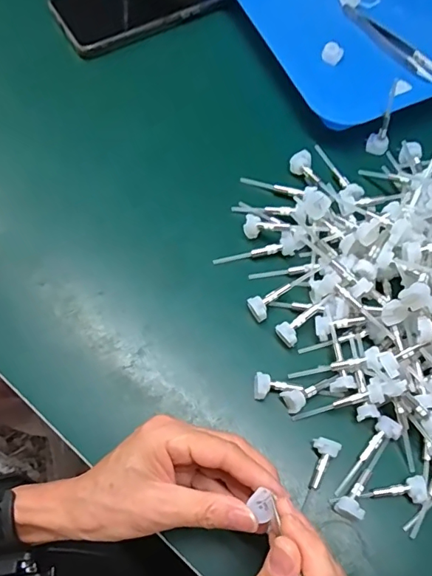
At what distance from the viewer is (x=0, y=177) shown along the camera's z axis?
45.4 centimetres

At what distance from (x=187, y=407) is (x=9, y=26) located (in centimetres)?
40.6

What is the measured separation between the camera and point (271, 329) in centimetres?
37.3

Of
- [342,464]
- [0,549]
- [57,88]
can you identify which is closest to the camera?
[0,549]

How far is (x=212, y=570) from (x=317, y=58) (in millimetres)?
468

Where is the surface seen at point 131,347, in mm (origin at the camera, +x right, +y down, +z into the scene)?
(-64, 48, 363)

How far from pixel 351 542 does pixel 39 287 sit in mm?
307

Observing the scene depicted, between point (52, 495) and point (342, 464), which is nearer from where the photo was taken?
point (52, 495)

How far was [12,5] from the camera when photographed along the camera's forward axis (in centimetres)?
52.4

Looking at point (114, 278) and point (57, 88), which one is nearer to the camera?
point (114, 278)

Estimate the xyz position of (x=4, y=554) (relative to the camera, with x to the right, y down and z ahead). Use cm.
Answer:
(-13.0, 16.3, 26.7)

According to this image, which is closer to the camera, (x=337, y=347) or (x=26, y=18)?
(x=337, y=347)

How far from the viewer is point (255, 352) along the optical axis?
1.196ft

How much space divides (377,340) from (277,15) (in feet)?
1.13

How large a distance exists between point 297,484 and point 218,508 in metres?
0.09

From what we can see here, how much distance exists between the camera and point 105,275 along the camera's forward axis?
40.2 cm

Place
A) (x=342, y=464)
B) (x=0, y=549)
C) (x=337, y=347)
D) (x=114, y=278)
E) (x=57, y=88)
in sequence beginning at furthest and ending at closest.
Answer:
1. (x=57, y=88)
2. (x=114, y=278)
3. (x=337, y=347)
4. (x=342, y=464)
5. (x=0, y=549)

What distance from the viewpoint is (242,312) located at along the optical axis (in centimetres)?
38.0

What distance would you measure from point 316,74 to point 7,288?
1.127 ft

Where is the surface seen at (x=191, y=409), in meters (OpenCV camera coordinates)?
(-0.018, 0.091, 0.339)

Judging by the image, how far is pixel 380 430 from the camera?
32.3cm

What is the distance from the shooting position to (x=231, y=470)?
0.26m

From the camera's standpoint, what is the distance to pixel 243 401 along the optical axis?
1.126ft
